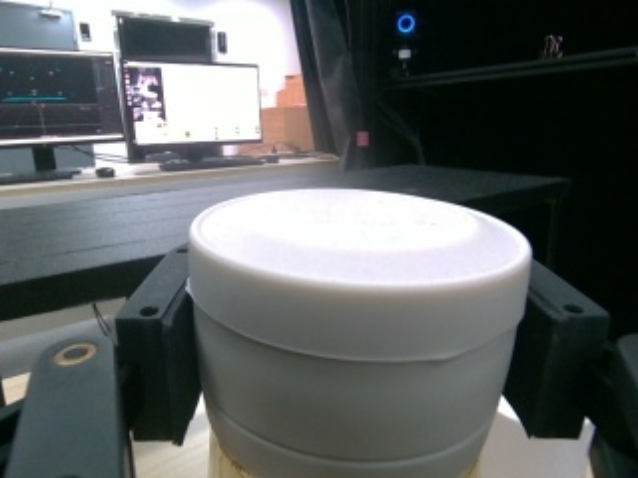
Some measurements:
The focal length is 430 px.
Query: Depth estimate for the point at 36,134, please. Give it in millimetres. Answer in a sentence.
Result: In this image, the depth of the point at 36,134 is roughly 1580 mm.
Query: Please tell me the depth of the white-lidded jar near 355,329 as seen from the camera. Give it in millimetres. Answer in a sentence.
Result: The depth of the white-lidded jar near 355,329 is 57 mm.
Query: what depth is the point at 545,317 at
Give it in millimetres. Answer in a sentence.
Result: From where the picture was taken, the point at 545,317 is about 75 mm away.
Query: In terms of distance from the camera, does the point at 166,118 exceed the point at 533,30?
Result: Yes
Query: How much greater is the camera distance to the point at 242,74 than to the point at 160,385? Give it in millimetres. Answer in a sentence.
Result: Seen from the camera, the point at 242,74 lies further off than the point at 160,385 by about 1881 mm.
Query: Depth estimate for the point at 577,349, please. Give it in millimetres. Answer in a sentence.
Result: Measured from the camera, the point at 577,349 is 73 mm away.
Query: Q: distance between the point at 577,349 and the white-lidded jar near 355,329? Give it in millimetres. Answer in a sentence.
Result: distance from the point at 577,349 to the white-lidded jar near 355,329 is roughly 41 mm
